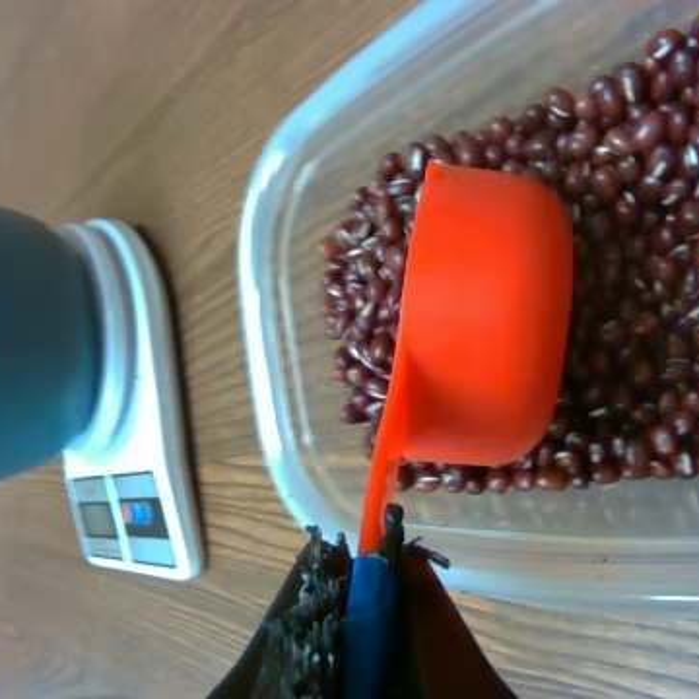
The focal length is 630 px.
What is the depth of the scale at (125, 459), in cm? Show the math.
Real size ≈ 21.2 cm
Edges: (93, 219), (141, 573)
Apparent size = √((141 − 93)² + (573 − 219)²) = 357 px
Depth = focal length × real size ÷ apparent size = 630 × 21.2 ÷ 357 = 37.4 cm
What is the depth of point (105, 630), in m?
0.457
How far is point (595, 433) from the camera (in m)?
0.150
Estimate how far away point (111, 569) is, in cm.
44.7
